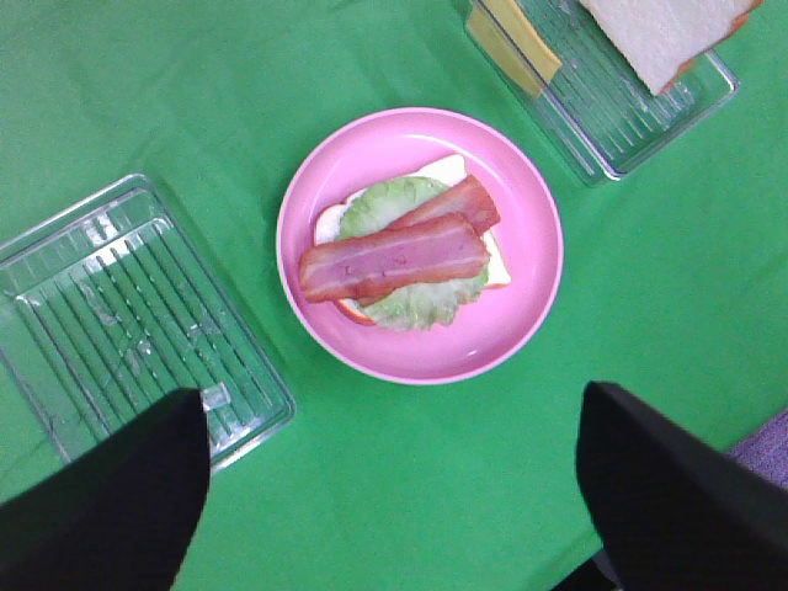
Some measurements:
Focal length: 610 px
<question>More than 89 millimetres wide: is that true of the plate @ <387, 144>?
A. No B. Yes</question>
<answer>B</answer>
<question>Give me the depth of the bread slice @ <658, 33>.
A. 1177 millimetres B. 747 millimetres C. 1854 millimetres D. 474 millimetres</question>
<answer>D</answer>
